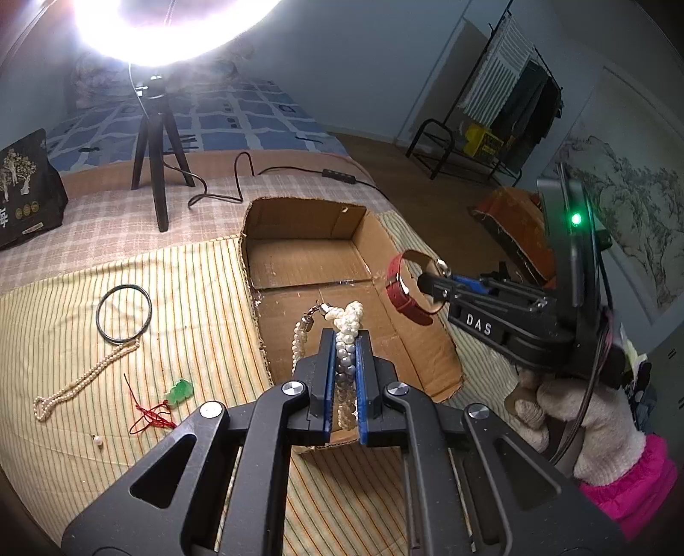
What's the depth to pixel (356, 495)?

Estimated at 171 millimetres.

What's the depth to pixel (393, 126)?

Estimated at 1861 millimetres.

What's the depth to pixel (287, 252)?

Estimated at 325 millimetres.

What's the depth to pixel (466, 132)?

Estimated at 1754 millimetres.

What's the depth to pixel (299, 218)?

Estimated at 327 millimetres.

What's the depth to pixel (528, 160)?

Estimated at 2377 millimetres.

